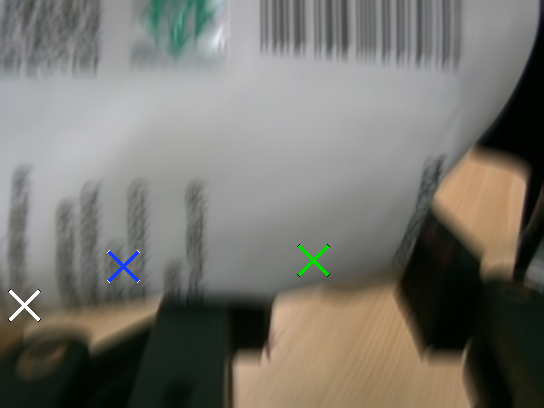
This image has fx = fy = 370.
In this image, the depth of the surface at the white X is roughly 0.06 m.
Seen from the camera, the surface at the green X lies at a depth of 0.07 m.
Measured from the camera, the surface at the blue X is 0.06 m away.
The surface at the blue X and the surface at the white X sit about 0.02 m from each other.
